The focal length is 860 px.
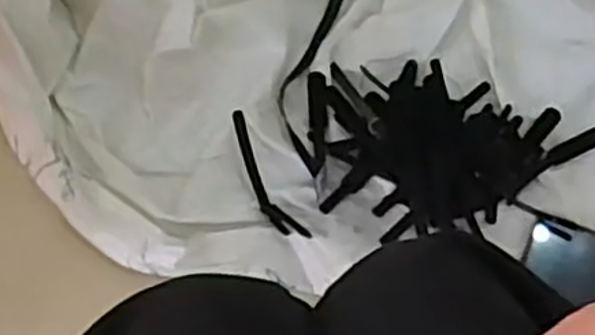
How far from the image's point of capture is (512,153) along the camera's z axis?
79.9 cm

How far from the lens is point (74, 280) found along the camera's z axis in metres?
0.77

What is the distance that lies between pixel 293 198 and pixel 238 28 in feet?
0.62

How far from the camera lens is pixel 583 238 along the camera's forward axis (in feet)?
2.48

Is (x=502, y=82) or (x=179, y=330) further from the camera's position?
(x=502, y=82)

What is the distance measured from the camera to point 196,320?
0.36m

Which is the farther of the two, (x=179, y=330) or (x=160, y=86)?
(x=160, y=86)

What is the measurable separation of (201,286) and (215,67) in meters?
0.50

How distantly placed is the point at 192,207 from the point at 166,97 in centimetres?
12.3

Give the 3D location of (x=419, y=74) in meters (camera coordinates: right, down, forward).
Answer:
(0.119, -0.091, 0.836)

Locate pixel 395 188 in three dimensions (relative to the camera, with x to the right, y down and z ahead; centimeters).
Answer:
(9.0, 1.9, 78.1)

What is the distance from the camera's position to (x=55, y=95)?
0.85 meters

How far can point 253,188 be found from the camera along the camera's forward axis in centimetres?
80.0

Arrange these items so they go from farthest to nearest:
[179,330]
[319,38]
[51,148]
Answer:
1. [319,38]
2. [51,148]
3. [179,330]

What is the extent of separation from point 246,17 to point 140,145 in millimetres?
166

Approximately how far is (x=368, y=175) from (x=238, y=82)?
161 millimetres

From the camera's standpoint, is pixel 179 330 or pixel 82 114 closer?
pixel 179 330

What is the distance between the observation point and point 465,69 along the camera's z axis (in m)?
0.84

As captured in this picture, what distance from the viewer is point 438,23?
86.5 cm

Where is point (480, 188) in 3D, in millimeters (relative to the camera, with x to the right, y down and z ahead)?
(167, 19, 780)

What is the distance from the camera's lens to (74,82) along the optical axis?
0.87m

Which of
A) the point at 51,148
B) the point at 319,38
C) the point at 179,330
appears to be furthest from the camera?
the point at 319,38

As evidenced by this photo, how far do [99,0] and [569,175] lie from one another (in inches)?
19.49
